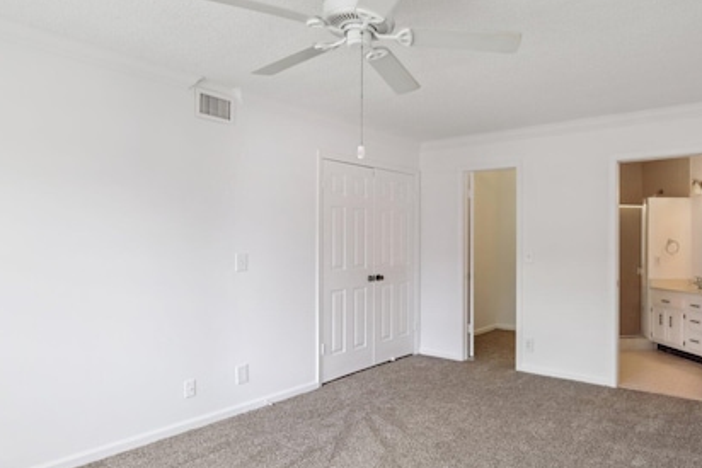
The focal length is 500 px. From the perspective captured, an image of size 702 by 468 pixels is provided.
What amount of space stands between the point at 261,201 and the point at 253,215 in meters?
0.13

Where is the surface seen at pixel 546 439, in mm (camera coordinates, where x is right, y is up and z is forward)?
(1245, -1312, 3015)

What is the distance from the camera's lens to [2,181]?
276 cm

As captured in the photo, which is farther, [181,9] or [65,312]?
[65,312]

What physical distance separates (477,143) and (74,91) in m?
3.42

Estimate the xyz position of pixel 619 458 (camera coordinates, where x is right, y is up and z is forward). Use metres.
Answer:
(1.56, -1.30, 2.69)

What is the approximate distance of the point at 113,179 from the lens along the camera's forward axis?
10.3 ft

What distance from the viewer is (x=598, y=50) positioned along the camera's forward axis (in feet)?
8.73

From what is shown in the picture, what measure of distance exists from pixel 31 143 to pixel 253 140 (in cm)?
141

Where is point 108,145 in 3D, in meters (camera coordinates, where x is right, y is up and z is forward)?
(-1.40, 0.51, 3.14)

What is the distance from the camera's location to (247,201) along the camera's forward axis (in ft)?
12.6

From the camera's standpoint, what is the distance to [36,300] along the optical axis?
9.39 ft

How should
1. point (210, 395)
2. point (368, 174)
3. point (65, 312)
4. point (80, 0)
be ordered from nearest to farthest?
point (80, 0) → point (65, 312) → point (210, 395) → point (368, 174)

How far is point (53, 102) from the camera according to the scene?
116 inches

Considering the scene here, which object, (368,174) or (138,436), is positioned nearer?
(138,436)

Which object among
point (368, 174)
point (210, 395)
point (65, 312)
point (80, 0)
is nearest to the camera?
point (80, 0)

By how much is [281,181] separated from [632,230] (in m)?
4.24

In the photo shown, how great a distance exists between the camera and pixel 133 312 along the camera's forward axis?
323cm

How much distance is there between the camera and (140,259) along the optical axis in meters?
3.26

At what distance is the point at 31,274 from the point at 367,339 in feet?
9.28

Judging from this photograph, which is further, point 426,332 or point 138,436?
point 426,332

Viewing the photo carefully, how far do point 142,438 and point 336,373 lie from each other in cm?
173

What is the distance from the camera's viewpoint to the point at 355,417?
3.57 meters
